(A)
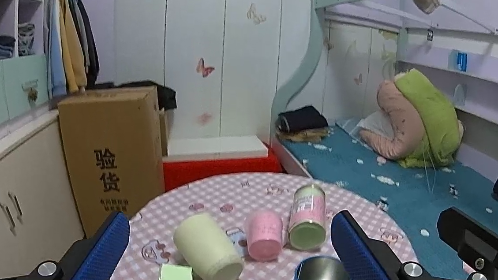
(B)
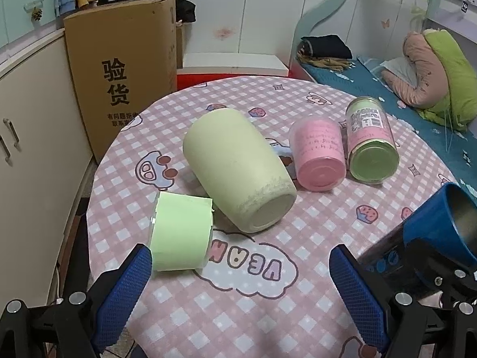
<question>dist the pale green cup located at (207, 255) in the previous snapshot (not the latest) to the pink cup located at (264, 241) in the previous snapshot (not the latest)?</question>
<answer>About 3.9 inches</answer>
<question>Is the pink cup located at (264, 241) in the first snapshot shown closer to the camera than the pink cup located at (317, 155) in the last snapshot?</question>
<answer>No</answer>
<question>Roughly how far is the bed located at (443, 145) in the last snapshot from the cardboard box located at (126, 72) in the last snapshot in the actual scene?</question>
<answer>About 61.5 inches</answer>
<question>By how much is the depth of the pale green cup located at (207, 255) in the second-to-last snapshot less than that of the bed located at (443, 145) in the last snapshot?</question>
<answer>24.6 inches</answer>
